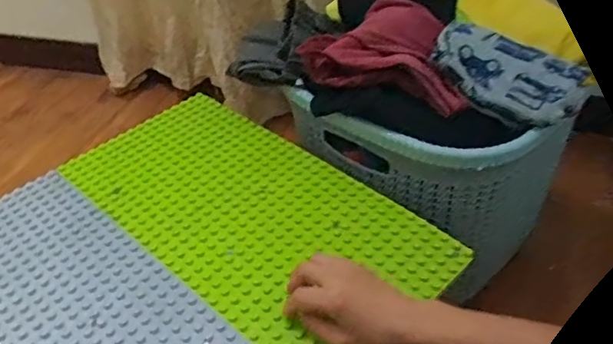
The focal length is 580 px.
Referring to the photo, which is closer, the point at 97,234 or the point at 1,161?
the point at 97,234

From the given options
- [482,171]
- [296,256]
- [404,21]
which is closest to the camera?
[296,256]

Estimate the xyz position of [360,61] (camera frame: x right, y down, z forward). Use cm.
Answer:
(7.2, -14.7, 76.6)

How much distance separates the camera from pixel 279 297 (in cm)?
61.0

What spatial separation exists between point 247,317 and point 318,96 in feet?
1.080

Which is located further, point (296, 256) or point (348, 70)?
point (348, 70)

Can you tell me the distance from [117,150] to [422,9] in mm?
484

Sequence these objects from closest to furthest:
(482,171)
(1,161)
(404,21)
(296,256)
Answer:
(296,256), (482,171), (404,21), (1,161)

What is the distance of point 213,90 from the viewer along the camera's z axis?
4.719ft

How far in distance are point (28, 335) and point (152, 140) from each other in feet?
1.079

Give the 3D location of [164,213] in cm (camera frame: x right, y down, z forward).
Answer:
(-17.8, 5.1, 71.9)

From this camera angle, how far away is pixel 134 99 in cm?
147.8

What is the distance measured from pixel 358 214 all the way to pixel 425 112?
16.9 cm

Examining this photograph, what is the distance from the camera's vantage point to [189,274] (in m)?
0.637

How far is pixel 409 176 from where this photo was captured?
759 millimetres

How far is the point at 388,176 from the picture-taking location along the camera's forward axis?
2.581 feet

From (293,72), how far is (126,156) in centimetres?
26.2

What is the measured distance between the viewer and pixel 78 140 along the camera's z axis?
55.04 inches

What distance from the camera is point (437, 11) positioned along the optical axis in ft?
2.955

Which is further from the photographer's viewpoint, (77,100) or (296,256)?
(77,100)

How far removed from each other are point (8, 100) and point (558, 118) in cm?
126.7

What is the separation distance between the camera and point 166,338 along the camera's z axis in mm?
577

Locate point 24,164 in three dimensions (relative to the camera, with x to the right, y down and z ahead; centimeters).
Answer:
(-65.7, -1.7, 134.3)
